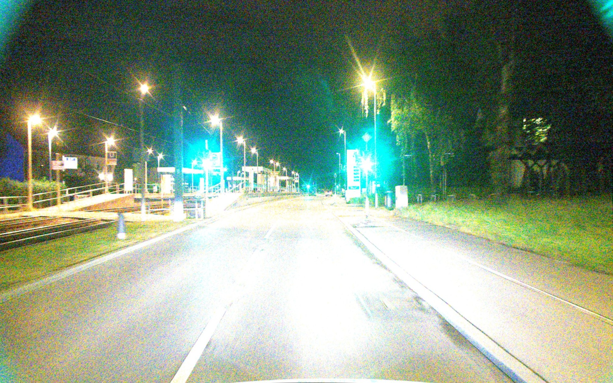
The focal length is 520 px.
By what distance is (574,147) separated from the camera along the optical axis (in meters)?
21.9

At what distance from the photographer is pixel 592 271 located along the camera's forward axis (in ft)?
27.3

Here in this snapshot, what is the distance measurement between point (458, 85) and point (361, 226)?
16.8 meters

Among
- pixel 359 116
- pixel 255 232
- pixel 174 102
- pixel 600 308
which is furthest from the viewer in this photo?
pixel 359 116

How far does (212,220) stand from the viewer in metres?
21.8

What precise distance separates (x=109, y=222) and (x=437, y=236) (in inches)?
509

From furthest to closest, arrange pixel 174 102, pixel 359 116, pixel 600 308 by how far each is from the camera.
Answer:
pixel 359 116 > pixel 174 102 > pixel 600 308

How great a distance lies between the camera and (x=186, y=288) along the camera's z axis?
741cm

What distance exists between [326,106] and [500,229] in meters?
37.7

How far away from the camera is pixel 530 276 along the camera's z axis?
26.6 ft

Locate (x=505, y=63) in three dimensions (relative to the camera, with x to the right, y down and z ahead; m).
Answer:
(6.09, -3.74, 16.19)

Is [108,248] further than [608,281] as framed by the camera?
Yes

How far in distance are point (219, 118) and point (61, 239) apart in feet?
58.9

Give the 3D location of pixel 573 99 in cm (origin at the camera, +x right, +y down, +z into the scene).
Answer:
(1157, -375, 2279)

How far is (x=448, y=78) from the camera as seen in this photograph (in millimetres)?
32478

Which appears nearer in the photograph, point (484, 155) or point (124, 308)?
point (124, 308)

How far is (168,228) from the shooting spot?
1616cm

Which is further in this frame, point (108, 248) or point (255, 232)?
point (255, 232)

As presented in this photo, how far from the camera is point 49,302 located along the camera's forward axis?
6.51 metres

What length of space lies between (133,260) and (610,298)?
7.94 metres

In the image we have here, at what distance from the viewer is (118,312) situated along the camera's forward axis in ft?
19.9

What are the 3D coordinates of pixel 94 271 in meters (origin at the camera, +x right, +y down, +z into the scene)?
(-3.69, 1.35, 8.77)

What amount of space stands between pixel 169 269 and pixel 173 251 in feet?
8.20
